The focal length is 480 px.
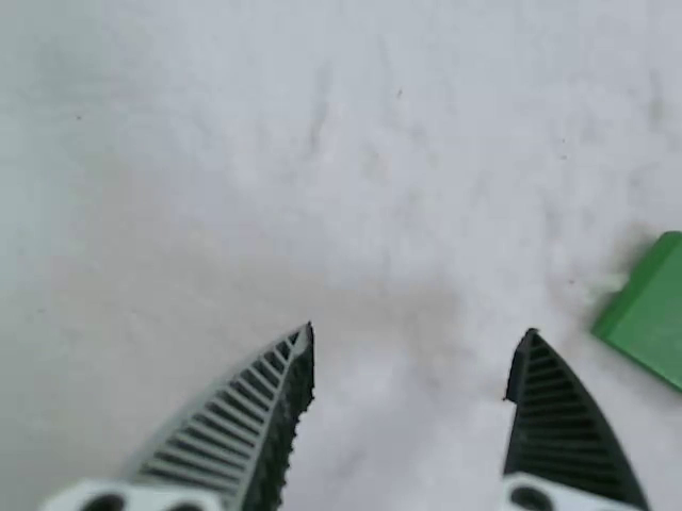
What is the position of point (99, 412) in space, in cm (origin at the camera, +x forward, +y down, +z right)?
(15.6, 5.0, -7.8)

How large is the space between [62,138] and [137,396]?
86 mm

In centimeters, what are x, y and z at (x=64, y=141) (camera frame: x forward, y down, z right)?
(15.5, -3.7, -8.9)

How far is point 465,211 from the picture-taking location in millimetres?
139

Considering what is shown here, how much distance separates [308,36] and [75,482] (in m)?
0.160

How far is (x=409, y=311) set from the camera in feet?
0.465

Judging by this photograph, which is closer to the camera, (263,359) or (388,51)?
(263,359)

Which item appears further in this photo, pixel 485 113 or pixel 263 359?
pixel 485 113

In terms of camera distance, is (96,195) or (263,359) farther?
(96,195)

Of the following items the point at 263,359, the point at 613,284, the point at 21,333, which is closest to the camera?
the point at 263,359

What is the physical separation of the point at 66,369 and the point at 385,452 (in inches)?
4.14

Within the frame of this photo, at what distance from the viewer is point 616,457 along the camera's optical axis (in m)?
0.084

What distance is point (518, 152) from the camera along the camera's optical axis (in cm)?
13.7

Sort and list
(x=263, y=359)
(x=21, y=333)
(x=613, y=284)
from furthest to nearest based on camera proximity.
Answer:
(x=21, y=333)
(x=613, y=284)
(x=263, y=359)

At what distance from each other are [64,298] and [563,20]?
0.172 m

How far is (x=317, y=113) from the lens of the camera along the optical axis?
144 mm

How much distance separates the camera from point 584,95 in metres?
0.134

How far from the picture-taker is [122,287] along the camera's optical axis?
15.4 cm

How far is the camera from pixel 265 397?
0.324 ft

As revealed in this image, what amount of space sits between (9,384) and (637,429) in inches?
7.68

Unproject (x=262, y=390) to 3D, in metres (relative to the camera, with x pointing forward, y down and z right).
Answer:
(0.101, 0.028, -0.016)

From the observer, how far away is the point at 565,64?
135 millimetres

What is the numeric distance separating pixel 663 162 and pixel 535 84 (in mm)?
41
